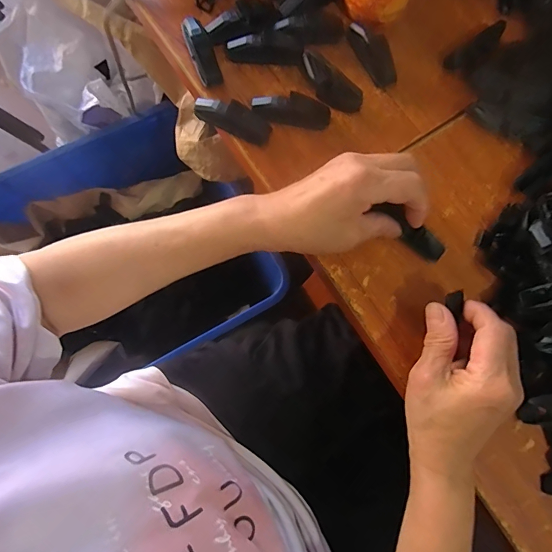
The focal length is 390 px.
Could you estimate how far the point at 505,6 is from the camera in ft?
1.406

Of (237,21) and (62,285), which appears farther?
(237,21)

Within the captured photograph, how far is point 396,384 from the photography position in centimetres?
33.2

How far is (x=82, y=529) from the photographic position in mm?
205

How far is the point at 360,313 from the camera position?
34.5cm

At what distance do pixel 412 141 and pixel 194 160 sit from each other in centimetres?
31.7

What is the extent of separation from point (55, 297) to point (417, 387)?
292 mm

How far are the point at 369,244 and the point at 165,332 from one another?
0.552m

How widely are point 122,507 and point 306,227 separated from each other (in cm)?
21.9

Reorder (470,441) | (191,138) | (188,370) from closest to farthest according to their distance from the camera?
(470,441), (188,370), (191,138)

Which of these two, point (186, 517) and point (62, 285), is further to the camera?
point (62, 285)

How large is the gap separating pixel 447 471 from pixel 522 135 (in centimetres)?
31.9

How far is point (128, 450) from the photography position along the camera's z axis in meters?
0.252

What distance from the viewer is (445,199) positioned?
1.212 feet

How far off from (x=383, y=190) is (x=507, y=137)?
192 mm

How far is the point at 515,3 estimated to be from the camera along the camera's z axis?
0.421 meters

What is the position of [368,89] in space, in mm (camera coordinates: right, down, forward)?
(93, -186, 390)

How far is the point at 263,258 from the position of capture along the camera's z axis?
794 mm

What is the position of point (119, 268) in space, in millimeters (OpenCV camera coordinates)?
(-127, -6, 317)

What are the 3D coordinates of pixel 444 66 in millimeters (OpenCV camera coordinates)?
(175, -217, 405)

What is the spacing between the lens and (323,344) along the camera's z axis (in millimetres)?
428

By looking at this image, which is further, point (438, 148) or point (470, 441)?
point (438, 148)

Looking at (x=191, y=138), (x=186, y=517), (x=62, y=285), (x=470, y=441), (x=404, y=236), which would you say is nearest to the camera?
(x=186, y=517)
